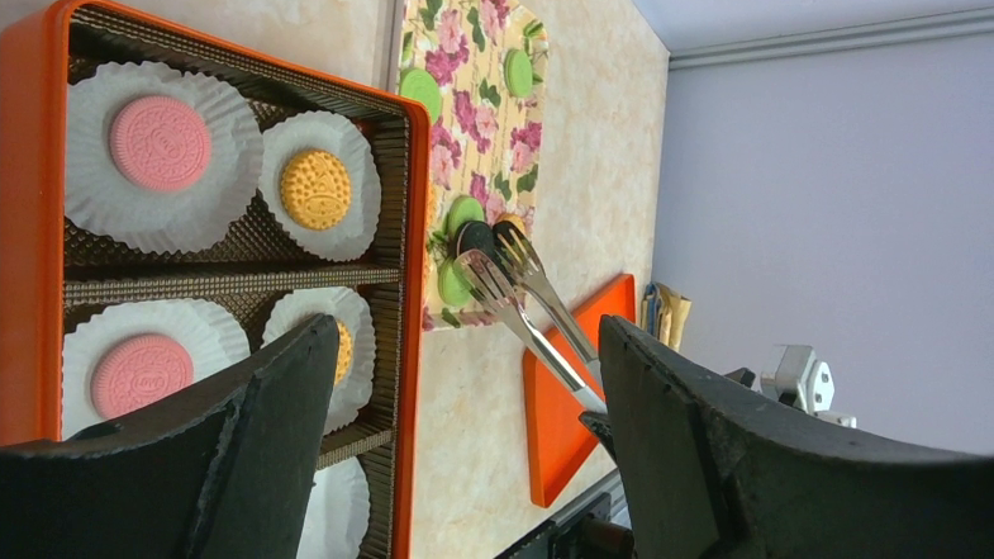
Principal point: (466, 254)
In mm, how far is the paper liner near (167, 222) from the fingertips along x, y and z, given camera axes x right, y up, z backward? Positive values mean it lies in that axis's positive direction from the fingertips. [-144, 35, -114]
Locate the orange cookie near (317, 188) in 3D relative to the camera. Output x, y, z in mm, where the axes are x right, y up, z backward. [-89, 40, -327]
